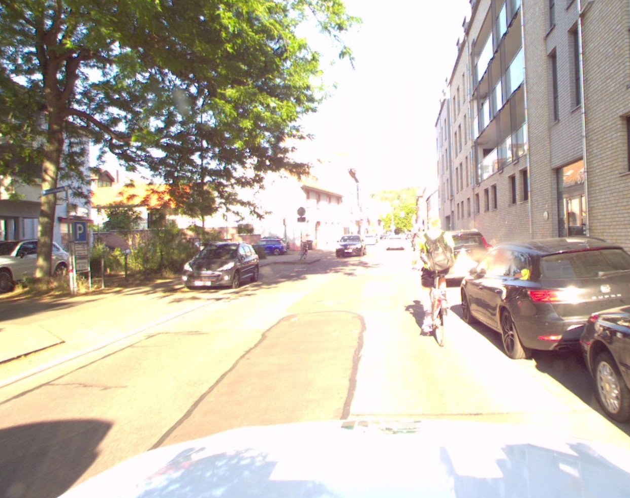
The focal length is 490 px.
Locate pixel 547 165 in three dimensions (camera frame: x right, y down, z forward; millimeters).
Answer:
(7568, -2669, 15012)

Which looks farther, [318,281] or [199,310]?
[318,281]

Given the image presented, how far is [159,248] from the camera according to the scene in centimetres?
2497

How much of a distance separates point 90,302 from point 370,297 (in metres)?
7.01

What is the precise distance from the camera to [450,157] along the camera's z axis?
145 ft

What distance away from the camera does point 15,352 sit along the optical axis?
7779mm

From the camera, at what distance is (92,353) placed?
778 cm

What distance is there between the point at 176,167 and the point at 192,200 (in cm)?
151

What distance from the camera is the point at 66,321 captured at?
10.3 meters

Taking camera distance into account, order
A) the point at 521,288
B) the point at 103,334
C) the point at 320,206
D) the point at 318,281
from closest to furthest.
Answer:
1. the point at 521,288
2. the point at 103,334
3. the point at 318,281
4. the point at 320,206

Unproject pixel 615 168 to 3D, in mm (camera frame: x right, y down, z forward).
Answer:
(6719, -1776, 10190)

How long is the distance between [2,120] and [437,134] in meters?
44.7

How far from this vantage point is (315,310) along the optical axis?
417 inches

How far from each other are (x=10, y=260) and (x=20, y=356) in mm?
10221

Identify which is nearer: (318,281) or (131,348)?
(131,348)

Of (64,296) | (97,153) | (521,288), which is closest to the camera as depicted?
(521,288)

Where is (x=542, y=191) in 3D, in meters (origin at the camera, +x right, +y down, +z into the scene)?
(7.71, -1.92, 15.71)

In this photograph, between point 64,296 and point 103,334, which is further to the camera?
point 64,296

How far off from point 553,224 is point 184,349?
12.3 m

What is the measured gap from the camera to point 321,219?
5772 centimetres

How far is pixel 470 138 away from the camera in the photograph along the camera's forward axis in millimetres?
30111

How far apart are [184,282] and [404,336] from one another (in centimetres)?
1151

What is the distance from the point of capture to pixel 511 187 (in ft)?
67.9
